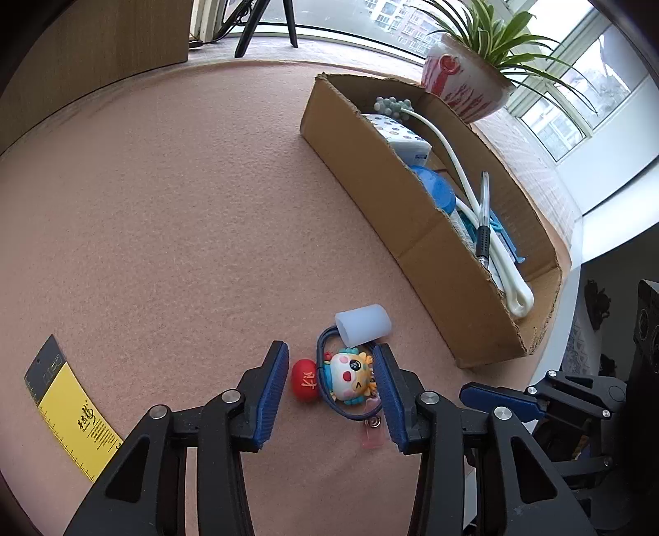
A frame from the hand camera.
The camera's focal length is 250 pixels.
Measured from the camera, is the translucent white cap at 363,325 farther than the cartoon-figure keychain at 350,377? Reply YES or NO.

YES

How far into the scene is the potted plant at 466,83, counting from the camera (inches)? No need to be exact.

That's 10 inches.

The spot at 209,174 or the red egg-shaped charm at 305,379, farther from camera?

The spot at 209,174 is the farther one.

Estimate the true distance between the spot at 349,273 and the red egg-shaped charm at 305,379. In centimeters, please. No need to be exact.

8 centimeters

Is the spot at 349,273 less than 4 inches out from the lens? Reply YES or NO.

NO

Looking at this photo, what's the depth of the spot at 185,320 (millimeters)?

Around 124 millimeters.

